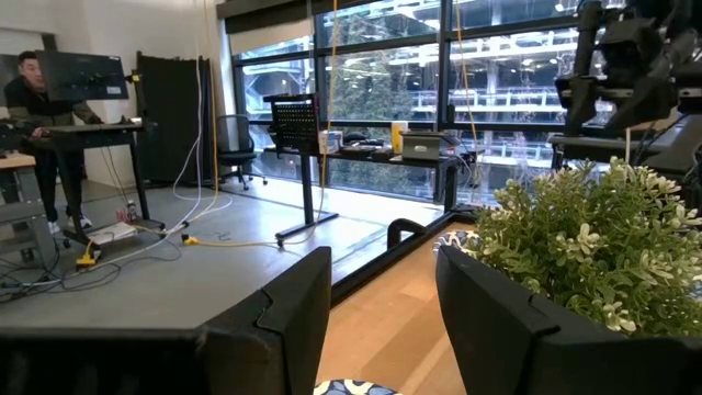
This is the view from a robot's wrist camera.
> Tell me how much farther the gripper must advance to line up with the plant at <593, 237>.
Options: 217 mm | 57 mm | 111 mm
111 mm
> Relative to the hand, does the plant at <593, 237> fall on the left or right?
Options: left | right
right
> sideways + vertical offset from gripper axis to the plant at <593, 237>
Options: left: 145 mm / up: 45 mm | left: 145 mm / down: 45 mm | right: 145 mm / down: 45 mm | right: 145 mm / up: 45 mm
right: 145 mm / down: 45 mm
